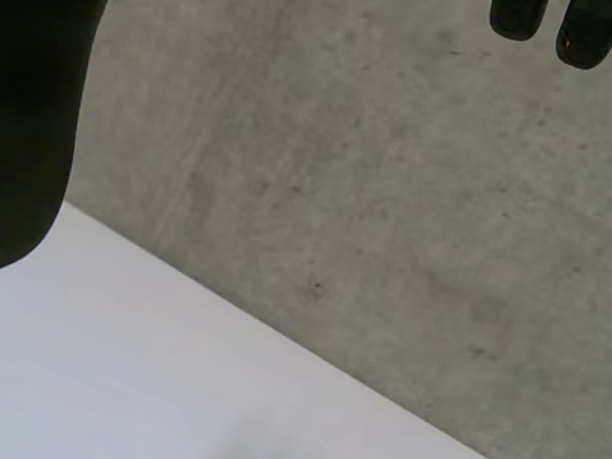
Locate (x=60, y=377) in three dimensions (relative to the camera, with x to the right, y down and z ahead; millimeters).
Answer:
(-213, 128, 543)

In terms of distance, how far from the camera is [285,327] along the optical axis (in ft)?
2.477

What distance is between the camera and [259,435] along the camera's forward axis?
0.581 meters

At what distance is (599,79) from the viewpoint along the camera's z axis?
60.6cm

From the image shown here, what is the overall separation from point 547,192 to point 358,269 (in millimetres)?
232

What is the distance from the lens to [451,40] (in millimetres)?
637

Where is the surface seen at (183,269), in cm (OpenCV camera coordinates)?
(-15.4, 5.0, 77.6)

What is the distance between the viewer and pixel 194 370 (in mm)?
629

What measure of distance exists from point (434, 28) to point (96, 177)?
1.511 feet

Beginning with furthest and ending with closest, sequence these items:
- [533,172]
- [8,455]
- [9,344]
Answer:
[533,172], [9,344], [8,455]

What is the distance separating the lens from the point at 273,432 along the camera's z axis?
591 millimetres

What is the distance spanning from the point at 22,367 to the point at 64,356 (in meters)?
0.039

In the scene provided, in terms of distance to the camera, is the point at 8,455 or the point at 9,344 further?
the point at 9,344

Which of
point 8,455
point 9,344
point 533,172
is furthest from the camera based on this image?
point 533,172

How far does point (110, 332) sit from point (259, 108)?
0.975ft

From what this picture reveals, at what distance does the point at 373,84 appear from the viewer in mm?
669

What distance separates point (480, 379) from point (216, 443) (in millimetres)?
322

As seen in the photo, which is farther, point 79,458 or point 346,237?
point 346,237

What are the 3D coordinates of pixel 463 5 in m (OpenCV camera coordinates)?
(0.171, -0.244, 0.626)

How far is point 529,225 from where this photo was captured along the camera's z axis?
0.655 m

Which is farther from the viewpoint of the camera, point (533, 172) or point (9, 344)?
point (533, 172)

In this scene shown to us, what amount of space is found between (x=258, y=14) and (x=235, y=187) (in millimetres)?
208

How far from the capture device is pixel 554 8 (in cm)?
60.3
